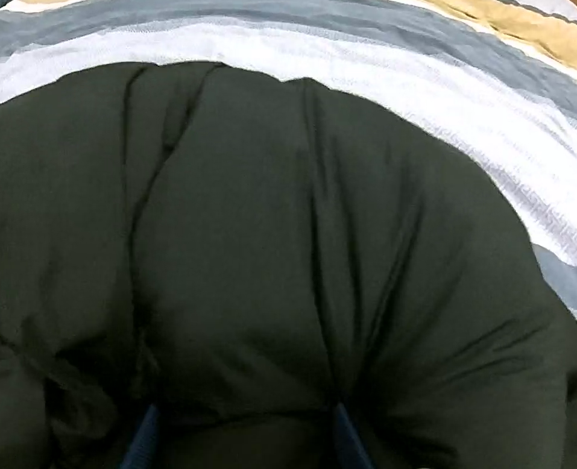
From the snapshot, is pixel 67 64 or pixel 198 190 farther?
pixel 67 64

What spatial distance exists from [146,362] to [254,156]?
0.065m

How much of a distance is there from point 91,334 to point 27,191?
1.92 inches

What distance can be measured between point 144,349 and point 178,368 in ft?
0.036

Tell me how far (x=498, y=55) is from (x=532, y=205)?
0.394 metres

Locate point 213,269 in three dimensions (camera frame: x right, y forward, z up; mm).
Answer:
(-19, 93, -9)

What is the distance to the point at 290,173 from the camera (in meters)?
0.102

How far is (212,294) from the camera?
9.1cm

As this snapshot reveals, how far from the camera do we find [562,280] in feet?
0.611

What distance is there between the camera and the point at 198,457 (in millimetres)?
88

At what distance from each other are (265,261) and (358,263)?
0.080 ft

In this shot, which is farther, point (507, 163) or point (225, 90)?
point (507, 163)

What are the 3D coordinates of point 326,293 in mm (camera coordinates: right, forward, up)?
(10, 95, -15)

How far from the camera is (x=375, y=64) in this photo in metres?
0.355

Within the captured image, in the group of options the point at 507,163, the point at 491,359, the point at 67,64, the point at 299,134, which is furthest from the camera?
the point at 67,64

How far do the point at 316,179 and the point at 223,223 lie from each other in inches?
1.11

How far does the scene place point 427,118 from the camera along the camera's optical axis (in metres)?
0.286

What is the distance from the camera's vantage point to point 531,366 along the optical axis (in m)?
0.082

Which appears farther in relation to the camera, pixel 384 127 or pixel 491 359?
pixel 384 127

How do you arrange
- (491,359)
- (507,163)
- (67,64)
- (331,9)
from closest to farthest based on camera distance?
1. (491,359)
2. (507,163)
3. (67,64)
4. (331,9)

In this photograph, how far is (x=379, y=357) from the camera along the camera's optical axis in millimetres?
95

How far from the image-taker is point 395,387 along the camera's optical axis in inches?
3.64

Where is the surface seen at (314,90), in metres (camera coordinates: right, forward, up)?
(0.010, 0.119, 0.049)
